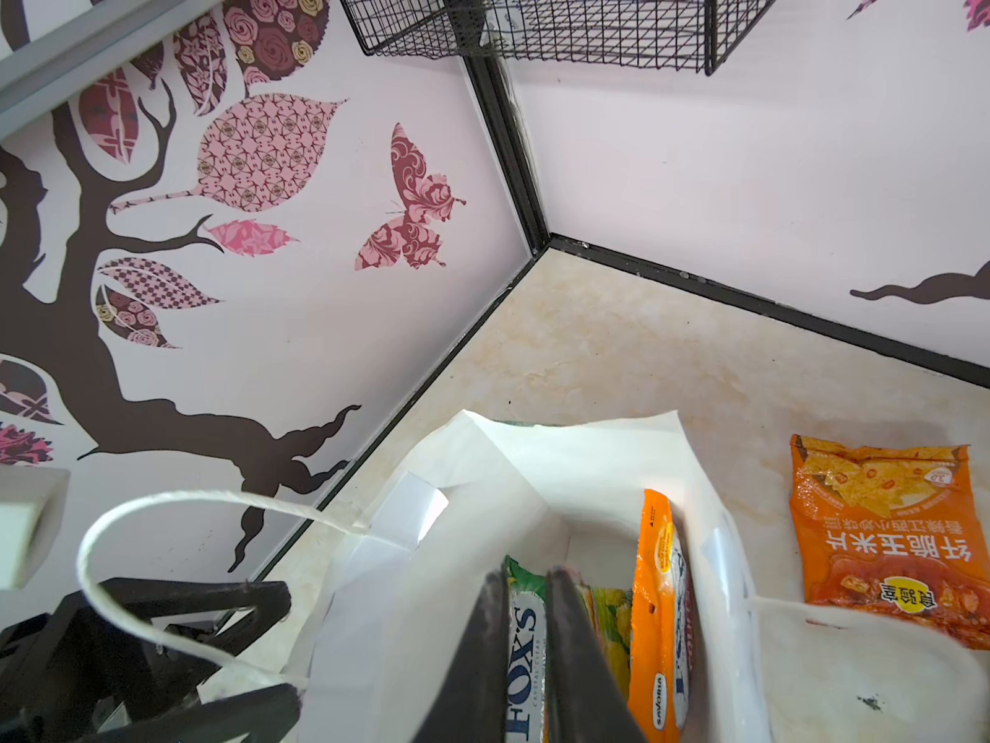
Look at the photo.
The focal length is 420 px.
- Work out how far left or right the orange packet at (656, 611) is from the claw. (in cm) Tell me briefly.
- 8.4 centimeters right to line up with the orange packet at (656, 611).
- Give the up/down error between the gripper's forward axis and the orange packet at (656, 611), measured in the wrist camera view. (in cm) Tell me briefly.
- Estimate: 16.1 centimeters down.
- What's the range from the camera to the orange packet at (656, 611)? (in cm) Tell me briefly.
- It's 25.6 centimeters away.
